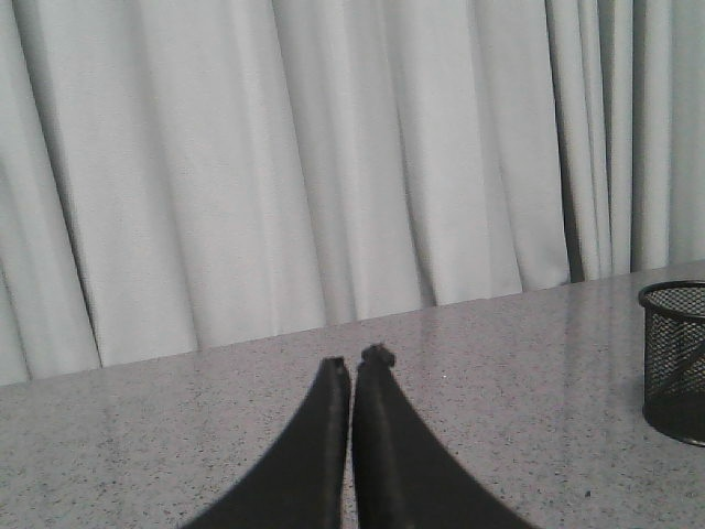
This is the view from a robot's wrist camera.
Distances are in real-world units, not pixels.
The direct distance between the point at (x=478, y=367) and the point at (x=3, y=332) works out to 49.8 centimetres.
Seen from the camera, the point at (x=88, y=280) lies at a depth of 59.9 centimetres.
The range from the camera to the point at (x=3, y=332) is 58.2 centimetres.
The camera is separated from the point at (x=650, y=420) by 41.3 centimetres.
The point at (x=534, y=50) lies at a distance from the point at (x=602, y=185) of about 21.4 centimetres.
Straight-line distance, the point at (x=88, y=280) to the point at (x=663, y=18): 79.2 centimetres.
